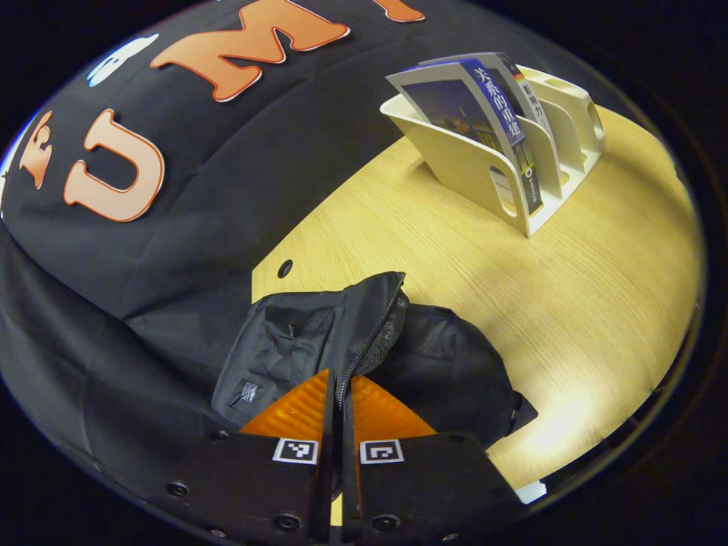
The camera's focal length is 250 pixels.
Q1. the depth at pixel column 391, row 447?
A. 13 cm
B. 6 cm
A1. B.

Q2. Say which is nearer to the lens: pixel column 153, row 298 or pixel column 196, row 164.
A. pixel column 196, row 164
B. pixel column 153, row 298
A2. A.

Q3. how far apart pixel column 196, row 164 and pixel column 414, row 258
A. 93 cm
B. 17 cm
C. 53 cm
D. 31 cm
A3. C.

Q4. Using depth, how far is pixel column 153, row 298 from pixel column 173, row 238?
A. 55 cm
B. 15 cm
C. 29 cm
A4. C.

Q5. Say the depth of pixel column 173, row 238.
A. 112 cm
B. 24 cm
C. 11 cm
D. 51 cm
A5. D.

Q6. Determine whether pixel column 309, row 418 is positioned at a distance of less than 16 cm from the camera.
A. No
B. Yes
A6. B.

